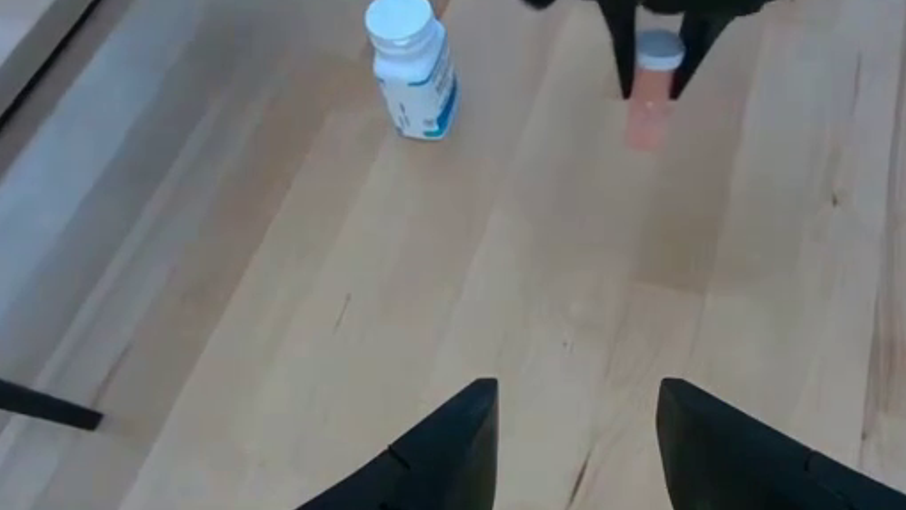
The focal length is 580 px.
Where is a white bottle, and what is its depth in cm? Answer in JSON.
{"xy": [414, 70], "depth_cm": 34.1}
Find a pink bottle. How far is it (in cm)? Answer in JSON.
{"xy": [658, 41], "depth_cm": 29.1}
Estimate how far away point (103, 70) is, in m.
0.445
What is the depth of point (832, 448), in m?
0.303
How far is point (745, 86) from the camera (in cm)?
39.6
